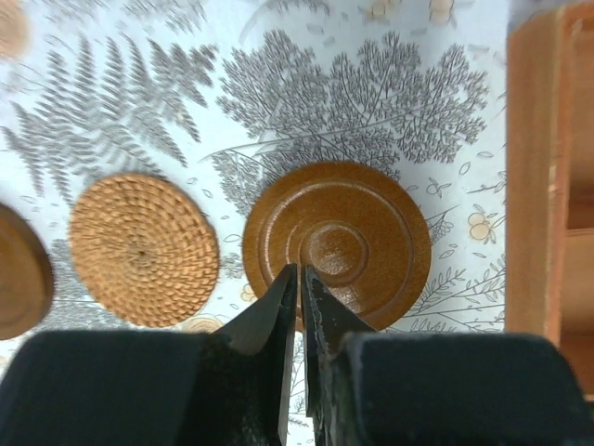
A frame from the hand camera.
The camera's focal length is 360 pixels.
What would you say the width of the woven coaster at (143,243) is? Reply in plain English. Something like 10.6 cm.
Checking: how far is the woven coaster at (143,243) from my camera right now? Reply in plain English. It's roughly 23.6 cm from the lens.
